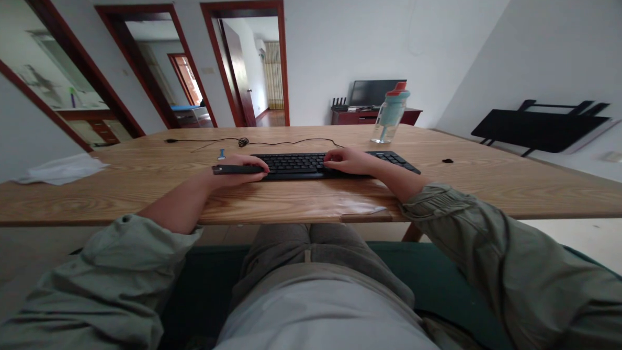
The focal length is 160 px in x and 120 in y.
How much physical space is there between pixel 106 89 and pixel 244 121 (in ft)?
5.173

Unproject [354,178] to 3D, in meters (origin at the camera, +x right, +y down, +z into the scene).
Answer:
(0.099, 0.009, 0.395)

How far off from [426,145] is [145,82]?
333.1 cm

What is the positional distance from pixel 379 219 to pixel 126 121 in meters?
3.169

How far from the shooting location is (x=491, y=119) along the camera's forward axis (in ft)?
6.823

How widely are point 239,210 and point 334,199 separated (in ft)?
0.594

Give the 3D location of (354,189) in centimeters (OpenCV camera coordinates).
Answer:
(9.0, 3.9, 35.8)

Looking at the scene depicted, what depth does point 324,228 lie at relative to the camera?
0.617 meters

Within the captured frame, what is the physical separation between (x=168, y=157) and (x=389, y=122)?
75.8 cm

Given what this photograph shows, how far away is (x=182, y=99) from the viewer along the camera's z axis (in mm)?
5006

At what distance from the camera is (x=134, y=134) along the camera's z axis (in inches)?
80.62

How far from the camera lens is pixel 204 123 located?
430.5cm

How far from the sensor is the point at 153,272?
19.5cm

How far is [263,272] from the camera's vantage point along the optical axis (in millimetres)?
367

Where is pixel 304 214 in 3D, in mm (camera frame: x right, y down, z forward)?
(-12, 90, 287)

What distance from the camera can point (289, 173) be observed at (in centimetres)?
38.6

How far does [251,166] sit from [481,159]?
626 millimetres

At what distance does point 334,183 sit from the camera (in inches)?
14.59
